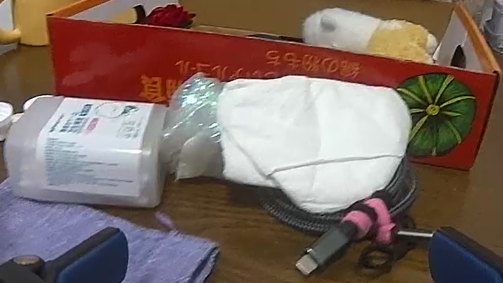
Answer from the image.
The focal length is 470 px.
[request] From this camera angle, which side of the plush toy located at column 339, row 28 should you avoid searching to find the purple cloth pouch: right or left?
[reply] Right
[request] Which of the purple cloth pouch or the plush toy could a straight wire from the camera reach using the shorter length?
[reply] The purple cloth pouch
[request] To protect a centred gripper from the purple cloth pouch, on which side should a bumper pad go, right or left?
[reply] Left
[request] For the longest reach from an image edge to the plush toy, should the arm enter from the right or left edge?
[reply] Left
